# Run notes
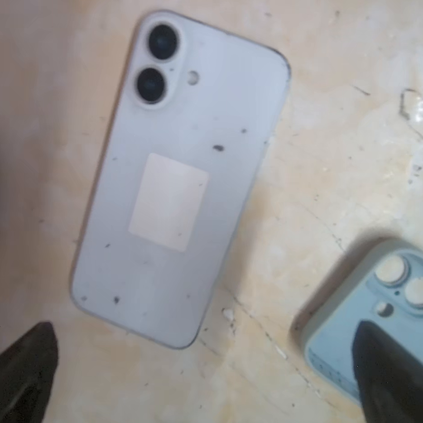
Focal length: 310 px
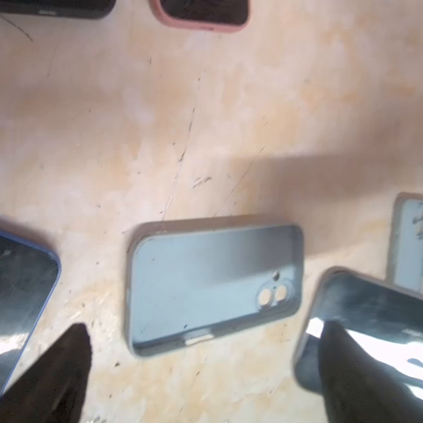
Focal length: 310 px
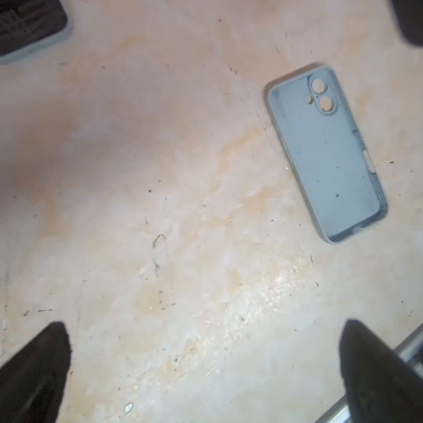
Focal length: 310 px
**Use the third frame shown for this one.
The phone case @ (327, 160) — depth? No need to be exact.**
290 millimetres

